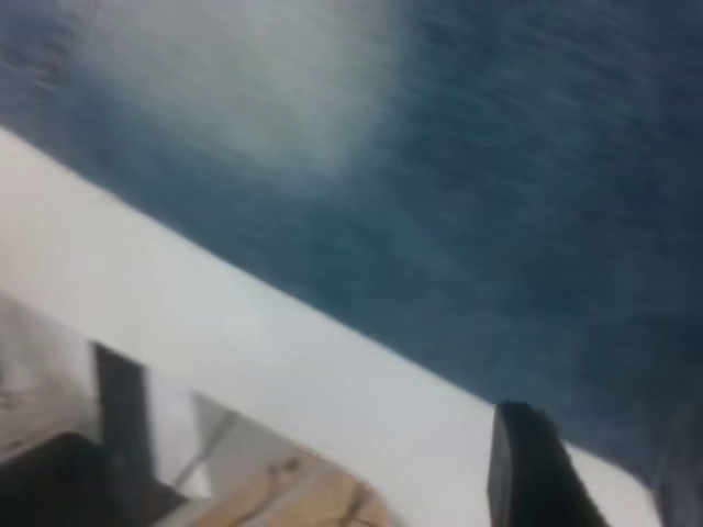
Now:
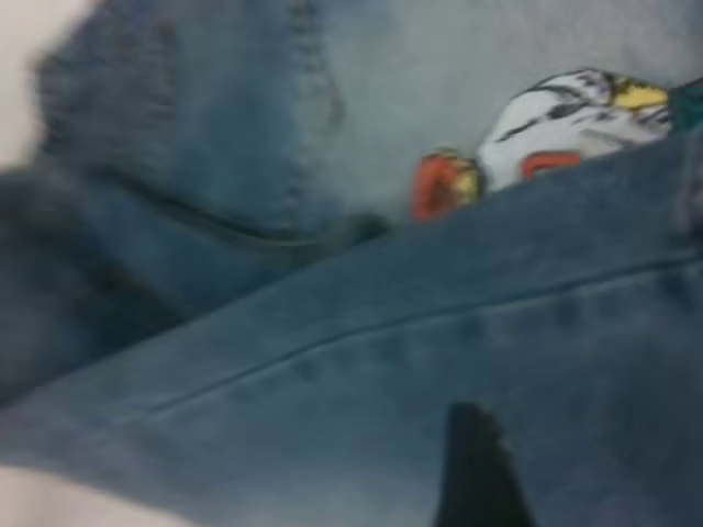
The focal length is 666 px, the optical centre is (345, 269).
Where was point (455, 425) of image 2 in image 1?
on the gripper
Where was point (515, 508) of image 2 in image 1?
on the gripper
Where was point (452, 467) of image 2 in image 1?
on the gripper
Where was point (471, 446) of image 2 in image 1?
on the gripper
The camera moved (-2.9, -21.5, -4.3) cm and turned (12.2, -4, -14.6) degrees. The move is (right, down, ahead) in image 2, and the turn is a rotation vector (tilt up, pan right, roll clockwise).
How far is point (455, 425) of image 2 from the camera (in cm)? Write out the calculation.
In image 1: it moves with the camera, so can't triangulate
Depth ≈ 11.4 cm
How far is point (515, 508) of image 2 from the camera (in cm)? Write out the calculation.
In image 1: it moves with the camera, so can't triangulate
Depth ≈ 8.8 cm
